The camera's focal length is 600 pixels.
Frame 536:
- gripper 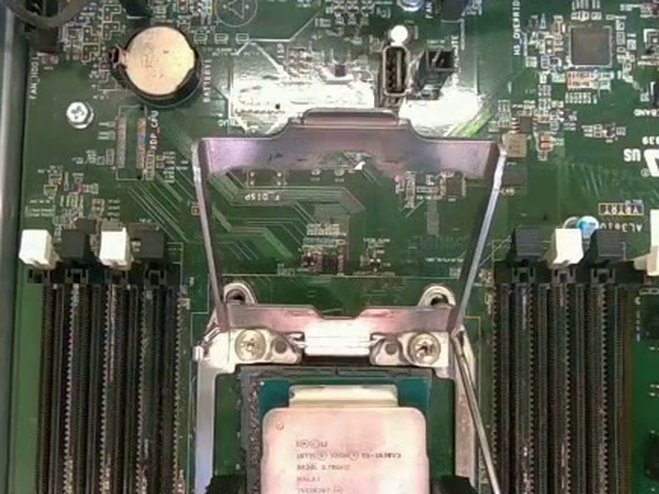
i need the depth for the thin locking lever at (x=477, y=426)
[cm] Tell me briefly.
Approximately 16 centimetres.
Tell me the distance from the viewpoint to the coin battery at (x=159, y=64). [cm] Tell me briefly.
17 centimetres.
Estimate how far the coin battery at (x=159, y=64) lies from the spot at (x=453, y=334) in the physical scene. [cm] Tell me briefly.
Looks like 11 centimetres.
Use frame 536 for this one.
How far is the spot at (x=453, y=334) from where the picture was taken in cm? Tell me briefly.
About 17 centimetres from the camera.
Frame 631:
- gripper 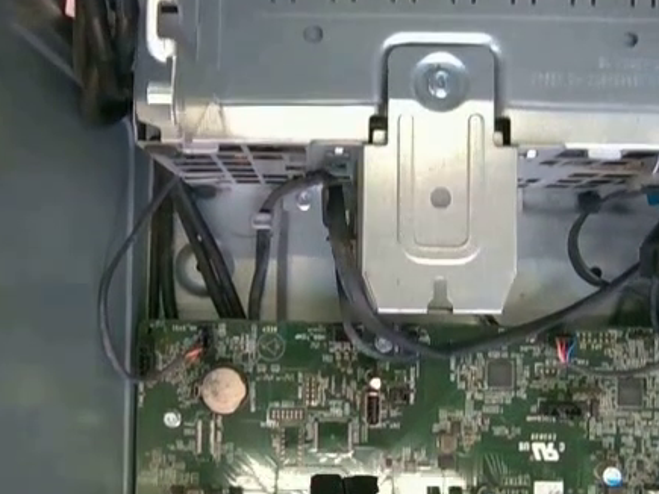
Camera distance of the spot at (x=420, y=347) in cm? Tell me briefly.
Around 23 centimetres.
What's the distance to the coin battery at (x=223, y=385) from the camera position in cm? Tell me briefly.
About 26 centimetres.
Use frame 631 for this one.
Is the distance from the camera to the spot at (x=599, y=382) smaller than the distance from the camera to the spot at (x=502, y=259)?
No
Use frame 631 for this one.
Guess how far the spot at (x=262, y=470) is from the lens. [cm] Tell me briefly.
26 centimetres, roughly.
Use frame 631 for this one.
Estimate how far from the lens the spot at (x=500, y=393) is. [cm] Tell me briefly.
Maybe 27 centimetres.
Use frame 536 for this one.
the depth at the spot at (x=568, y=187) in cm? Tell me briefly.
Estimated at 17 centimetres.
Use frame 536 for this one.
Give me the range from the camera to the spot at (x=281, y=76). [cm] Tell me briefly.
It's 17 centimetres away.
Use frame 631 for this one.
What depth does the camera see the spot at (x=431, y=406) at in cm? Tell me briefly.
It's 27 centimetres away.
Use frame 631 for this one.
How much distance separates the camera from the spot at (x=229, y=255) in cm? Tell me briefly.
That's 29 centimetres.
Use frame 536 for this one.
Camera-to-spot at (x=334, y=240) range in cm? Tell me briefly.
About 17 centimetres from the camera.
